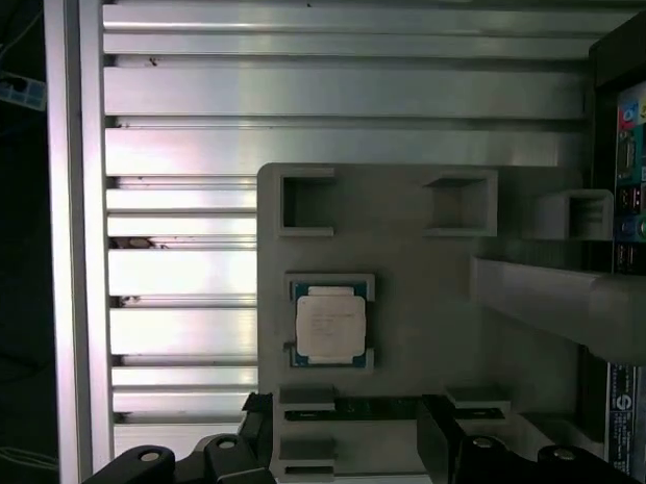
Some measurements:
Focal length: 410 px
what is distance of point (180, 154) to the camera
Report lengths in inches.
10.6 in
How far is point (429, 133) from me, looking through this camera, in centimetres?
27.4 cm
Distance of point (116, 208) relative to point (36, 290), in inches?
38.7 in
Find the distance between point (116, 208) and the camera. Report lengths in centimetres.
27.1 cm
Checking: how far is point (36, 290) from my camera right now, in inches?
40.9 in
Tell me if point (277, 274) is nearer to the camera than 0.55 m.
Yes
